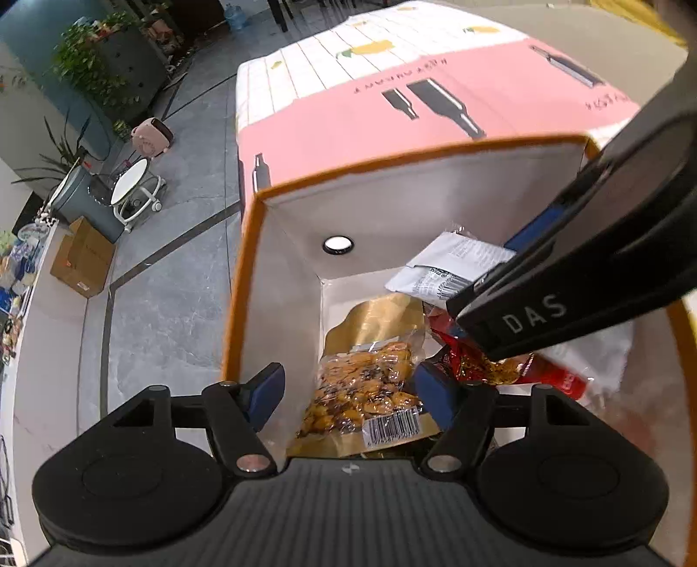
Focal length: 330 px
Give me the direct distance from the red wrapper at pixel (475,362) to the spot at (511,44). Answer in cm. 58.4
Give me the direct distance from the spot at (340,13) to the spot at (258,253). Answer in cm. 309.2
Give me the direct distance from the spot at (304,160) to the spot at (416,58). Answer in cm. 29.8
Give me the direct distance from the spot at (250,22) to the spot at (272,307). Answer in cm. 469.1
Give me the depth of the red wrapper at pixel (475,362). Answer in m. 0.167
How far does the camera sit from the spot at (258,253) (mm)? 178
